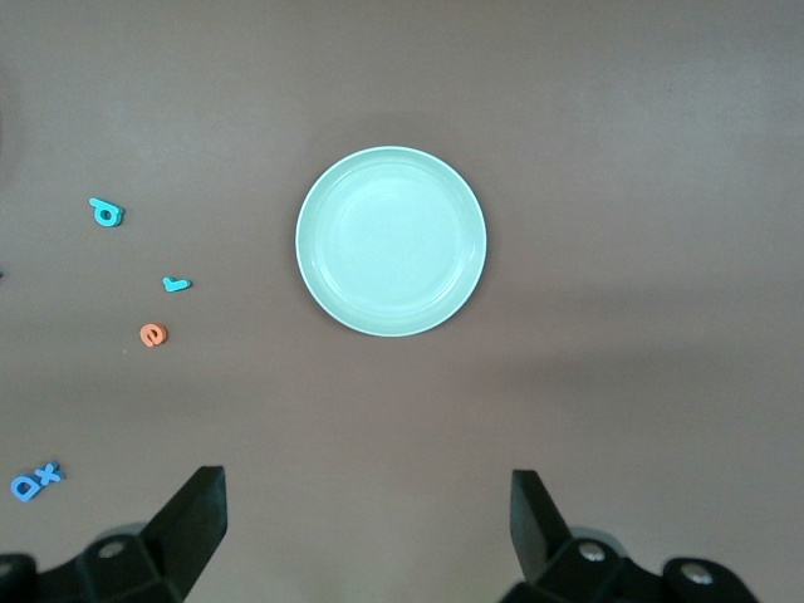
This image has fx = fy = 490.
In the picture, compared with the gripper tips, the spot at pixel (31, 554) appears lower.
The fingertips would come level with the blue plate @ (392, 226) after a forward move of 375 millimeters.
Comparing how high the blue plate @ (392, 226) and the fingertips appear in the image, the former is higher.
